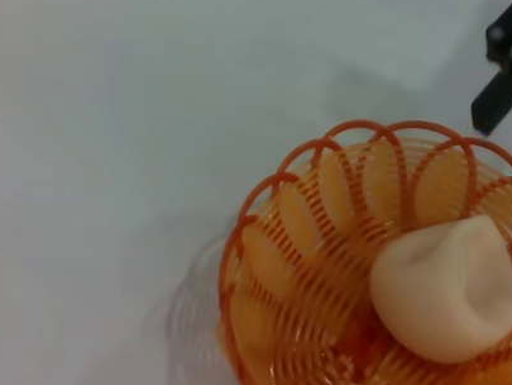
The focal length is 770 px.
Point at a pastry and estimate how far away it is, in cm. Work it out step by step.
Pixel: (446, 289)
Opposite edges: (427, 228), (465, 361)
Span in pixels = √((465 − 427)² + (361 − 228)²) = 138 px
Physical span ≈ 5.6 cm
Distance from the camera = focal length × physical span / span in pixels = 770 × 5.6 / 138 = 31.2 cm
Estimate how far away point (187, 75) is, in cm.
43.0
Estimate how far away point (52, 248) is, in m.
0.333
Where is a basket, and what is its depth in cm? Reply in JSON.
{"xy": [291, 314], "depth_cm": 32.1}
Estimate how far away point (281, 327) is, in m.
0.316
